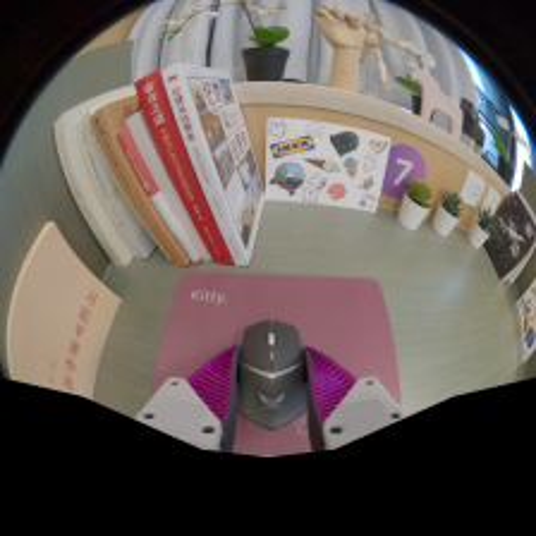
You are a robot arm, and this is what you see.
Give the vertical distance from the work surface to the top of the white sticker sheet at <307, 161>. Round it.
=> 14 cm
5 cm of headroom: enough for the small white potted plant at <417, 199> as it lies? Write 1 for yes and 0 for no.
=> 0
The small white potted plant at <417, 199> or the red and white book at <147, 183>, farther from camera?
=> the small white potted plant
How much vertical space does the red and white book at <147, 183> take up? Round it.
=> 19 cm
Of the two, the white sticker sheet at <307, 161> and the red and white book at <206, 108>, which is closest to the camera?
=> the red and white book
